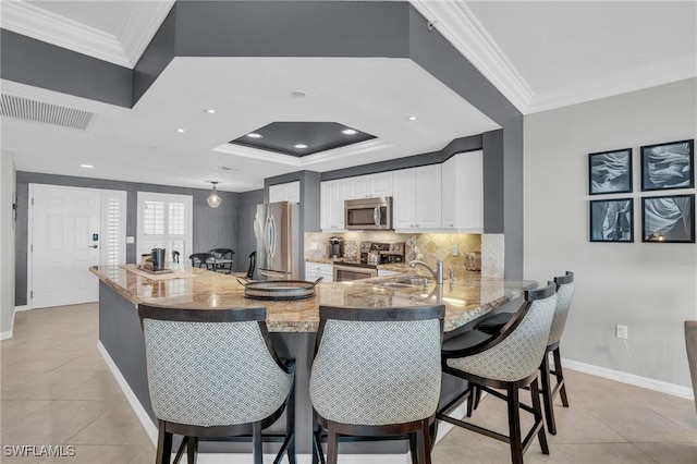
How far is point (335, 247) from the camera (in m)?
5.697
